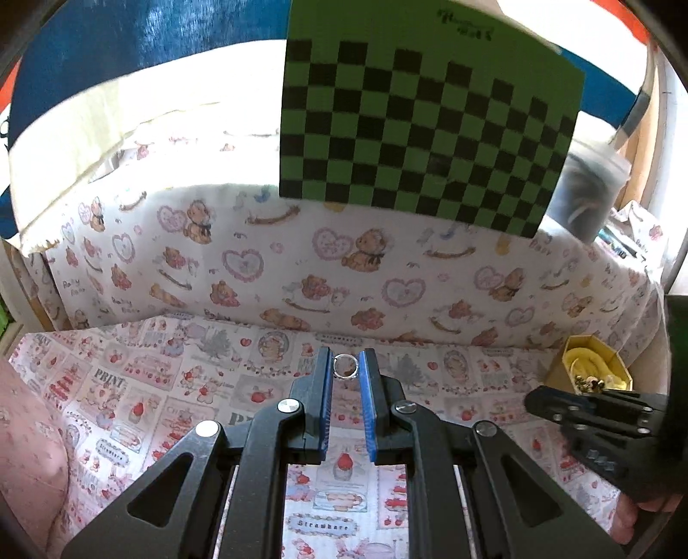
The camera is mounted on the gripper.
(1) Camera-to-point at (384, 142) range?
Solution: 4.7 inches
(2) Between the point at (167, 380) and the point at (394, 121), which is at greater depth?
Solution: the point at (167, 380)
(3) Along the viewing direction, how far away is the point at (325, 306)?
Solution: 8.9 inches
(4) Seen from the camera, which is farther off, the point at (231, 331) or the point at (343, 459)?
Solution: the point at (231, 331)
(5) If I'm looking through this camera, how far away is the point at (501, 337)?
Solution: 9.7 inches
